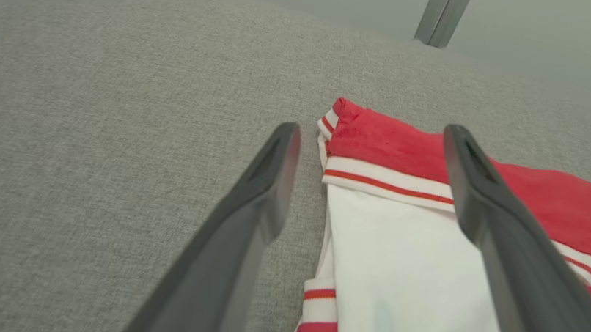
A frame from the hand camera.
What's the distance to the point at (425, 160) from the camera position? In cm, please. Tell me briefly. Somewhere near 21.0 cm.
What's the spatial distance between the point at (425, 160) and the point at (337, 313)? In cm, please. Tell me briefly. Estimated: 10.2 cm.
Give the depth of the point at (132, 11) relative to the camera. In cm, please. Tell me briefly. The point at (132, 11) sits about 32.6 cm away.
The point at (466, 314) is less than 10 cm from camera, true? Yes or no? no
